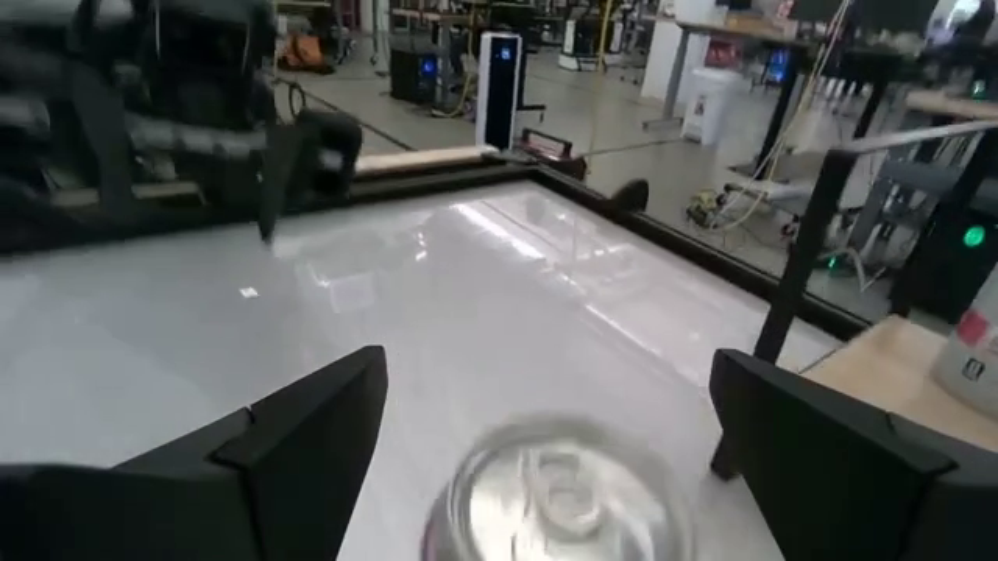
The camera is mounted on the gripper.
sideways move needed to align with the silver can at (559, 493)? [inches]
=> right 0.7
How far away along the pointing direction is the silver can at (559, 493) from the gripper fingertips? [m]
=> 0.109
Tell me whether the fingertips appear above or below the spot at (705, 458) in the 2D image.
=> above
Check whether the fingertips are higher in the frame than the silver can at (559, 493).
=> yes
